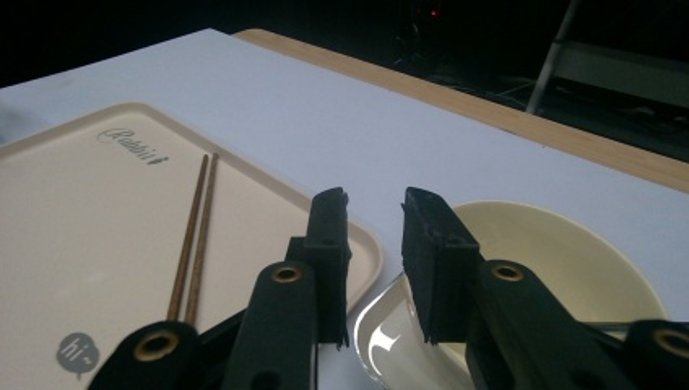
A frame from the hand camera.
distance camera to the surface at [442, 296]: 7.5 cm.
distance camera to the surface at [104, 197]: 31.2 cm.
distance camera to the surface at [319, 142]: 38.1 cm.
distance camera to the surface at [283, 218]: 29.4 cm.
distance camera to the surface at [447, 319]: 7.7 cm.
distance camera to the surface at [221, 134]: 39.3 cm.
